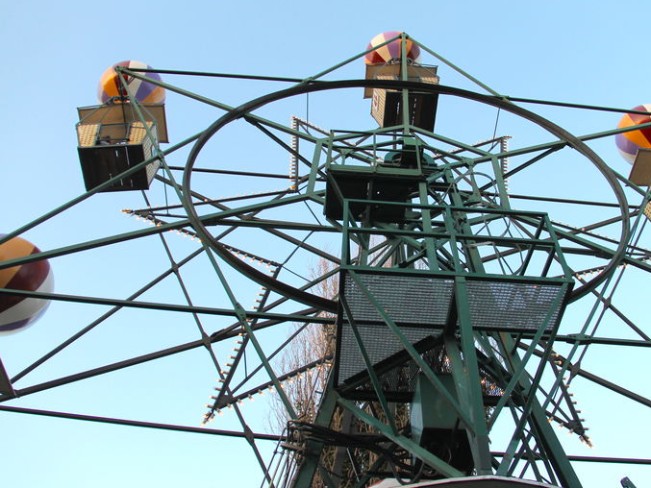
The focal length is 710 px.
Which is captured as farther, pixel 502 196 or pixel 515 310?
pixel 502 196

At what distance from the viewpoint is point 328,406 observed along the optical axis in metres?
8.67

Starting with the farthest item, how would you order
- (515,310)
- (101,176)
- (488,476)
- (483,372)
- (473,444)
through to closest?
(101,176) > (483,372) > (515,310) > (473,444) > (488,476)

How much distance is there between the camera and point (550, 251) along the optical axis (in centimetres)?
800

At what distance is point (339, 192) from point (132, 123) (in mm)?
4624

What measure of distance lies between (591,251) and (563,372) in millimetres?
5107

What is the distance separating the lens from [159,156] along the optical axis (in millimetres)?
10373

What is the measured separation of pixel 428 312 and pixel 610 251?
168 inches

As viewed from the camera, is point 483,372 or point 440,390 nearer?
point 440,390

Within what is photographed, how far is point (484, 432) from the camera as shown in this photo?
20.0 feet

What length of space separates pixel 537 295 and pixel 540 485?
244cm

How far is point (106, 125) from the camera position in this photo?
12045 millimetres

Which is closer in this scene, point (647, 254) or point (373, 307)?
point (373, 307)

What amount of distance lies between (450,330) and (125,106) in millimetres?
7635

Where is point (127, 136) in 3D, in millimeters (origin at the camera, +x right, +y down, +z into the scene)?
(-3284, -1778, 11822)

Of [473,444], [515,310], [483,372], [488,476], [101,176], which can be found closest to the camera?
[488,476]

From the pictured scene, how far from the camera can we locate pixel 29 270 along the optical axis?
461 inches

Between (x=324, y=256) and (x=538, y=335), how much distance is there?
590 centimetres

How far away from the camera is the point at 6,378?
9.28 metres

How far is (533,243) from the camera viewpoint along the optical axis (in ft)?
25.6

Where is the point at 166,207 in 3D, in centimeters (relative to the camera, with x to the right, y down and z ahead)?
(-284, -65, 1275)

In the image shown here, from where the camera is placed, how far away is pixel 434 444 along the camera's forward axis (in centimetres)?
778

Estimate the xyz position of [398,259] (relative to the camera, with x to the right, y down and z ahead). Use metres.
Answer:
(1.08, 0.24, 10.45)
